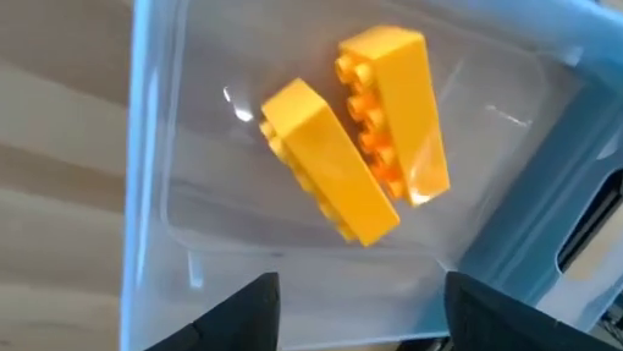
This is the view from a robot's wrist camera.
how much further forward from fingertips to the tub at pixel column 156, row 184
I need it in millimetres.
approx. 58 millimetres
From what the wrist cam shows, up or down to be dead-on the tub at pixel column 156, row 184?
up
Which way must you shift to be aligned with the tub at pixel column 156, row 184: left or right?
left
